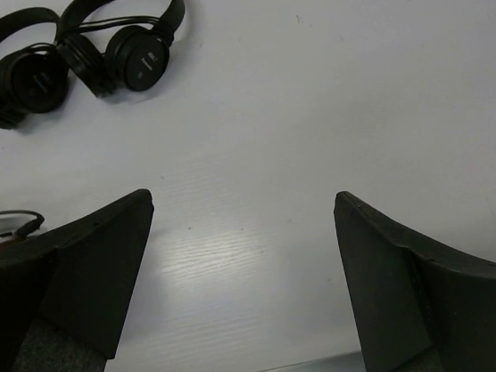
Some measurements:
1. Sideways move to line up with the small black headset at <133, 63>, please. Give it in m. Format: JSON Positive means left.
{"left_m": 0.120}
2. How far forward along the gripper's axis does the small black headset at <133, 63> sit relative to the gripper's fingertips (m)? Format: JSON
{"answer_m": 0.220}
